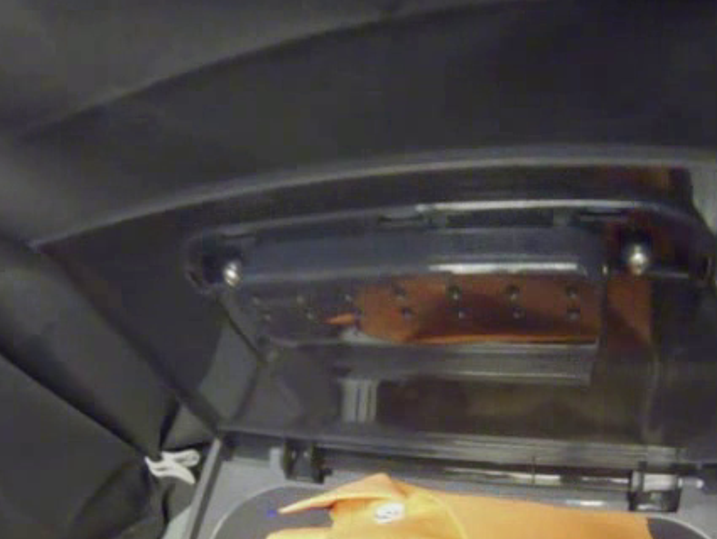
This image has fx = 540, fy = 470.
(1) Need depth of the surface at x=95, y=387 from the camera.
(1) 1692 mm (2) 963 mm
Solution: (2)
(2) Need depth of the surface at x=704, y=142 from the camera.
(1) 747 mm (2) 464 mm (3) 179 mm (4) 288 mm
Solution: (2)
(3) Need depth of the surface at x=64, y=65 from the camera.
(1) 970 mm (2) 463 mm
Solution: (2)
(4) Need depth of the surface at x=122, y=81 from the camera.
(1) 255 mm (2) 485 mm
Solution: (2)
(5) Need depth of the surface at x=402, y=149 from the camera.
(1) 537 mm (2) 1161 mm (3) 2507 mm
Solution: (1)
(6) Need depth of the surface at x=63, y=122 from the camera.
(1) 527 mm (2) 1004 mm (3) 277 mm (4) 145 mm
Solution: (1)
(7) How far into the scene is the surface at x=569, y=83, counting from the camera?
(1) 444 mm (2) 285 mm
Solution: (1)
